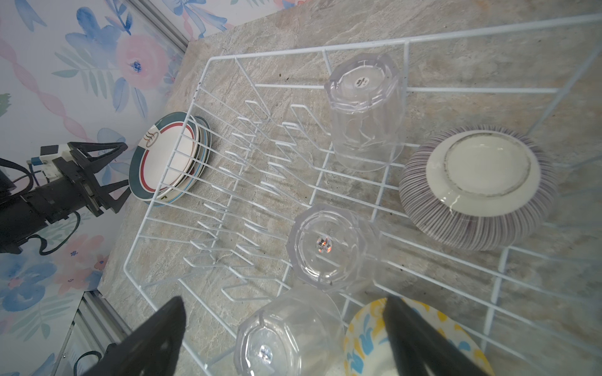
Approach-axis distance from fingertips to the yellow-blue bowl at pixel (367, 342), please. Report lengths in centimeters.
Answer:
4.4 cm
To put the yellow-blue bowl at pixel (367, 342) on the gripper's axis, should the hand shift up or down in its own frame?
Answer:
down
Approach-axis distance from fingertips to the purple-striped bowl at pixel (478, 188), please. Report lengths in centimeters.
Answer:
7.7 cm
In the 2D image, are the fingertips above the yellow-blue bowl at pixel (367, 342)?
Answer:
yes
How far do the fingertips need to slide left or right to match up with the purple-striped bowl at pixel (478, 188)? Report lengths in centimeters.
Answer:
14.7 cm right
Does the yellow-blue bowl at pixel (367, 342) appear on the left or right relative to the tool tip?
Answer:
right
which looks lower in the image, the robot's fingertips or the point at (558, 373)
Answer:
the point at (558, 373)
